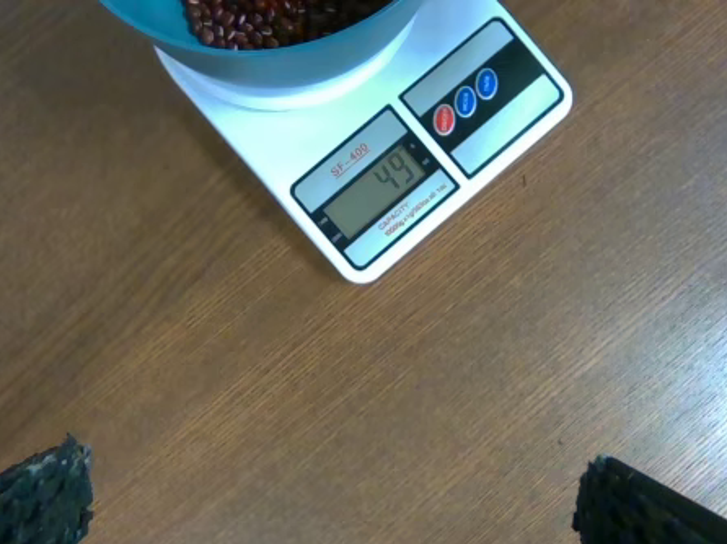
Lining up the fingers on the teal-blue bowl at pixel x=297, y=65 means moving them 18 millimetres left and 62 millimetres up.
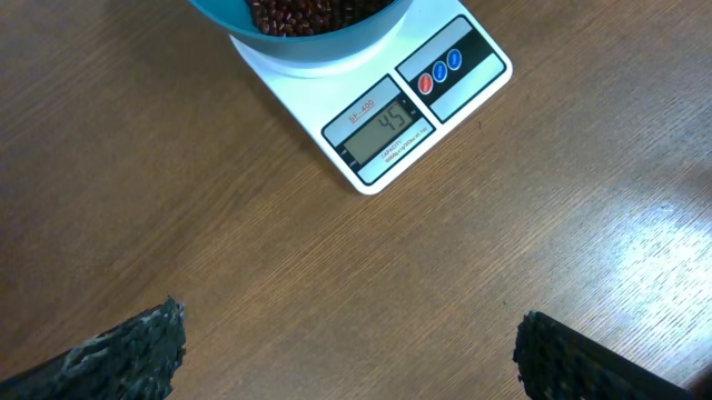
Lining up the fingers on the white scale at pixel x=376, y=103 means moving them 15 millimetres right and 19 millimetres up.
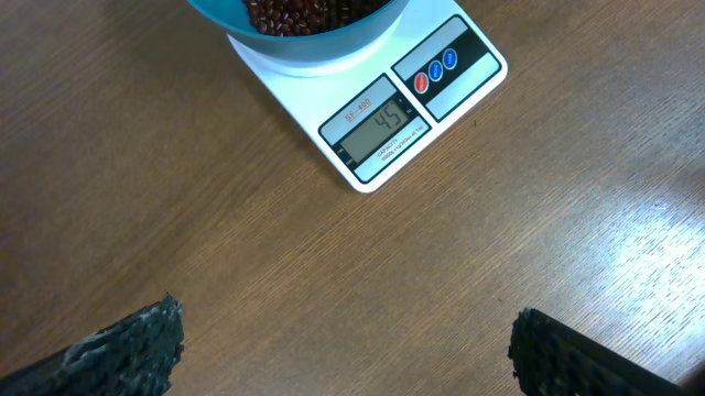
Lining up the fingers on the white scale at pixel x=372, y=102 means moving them 15 millimetres right and 19 millimetres up.
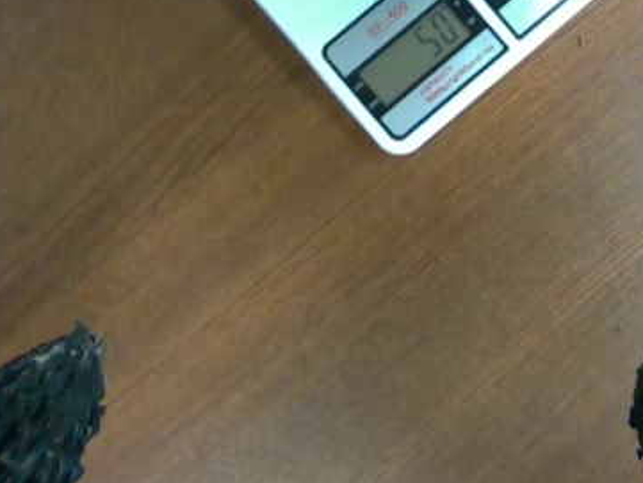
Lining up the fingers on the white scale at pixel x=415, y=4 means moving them 17 millimetres right and 23 millimetres up.
